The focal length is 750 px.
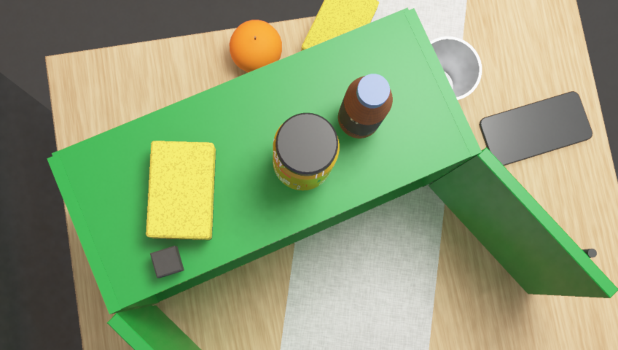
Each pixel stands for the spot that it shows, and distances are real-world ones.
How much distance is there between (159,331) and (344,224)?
31.2cm

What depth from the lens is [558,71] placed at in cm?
112.1

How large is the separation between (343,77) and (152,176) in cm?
23.3

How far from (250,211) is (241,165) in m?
0.051

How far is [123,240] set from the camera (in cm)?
79.1

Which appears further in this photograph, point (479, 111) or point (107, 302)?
point (479, 111)

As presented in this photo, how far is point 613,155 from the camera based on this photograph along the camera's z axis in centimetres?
208.9

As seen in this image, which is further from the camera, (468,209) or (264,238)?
(468,209)

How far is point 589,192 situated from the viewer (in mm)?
1097

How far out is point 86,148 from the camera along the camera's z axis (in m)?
0.803

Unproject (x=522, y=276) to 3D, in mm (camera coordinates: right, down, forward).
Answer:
(292, 139, 1025)

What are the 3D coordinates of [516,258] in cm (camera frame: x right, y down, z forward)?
(27.2, 11.0, 98.7)

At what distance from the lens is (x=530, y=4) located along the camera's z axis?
113.4 cm

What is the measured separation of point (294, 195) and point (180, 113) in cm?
15.2

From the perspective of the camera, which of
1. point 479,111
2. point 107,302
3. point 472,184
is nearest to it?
point 107,302

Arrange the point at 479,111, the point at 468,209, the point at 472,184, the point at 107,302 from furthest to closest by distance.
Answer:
1. the point at 479,111
2. the point at 468,209
3. the point at 472,184
4. the point at 107,302

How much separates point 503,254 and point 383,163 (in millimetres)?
304

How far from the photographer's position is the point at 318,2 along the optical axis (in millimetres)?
2111

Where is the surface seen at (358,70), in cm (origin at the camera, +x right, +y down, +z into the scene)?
(5.4, -11.5, 82.9)

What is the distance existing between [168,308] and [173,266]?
0.303 m

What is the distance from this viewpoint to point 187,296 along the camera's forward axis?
3.444ft

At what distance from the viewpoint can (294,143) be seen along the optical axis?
2.297 ft
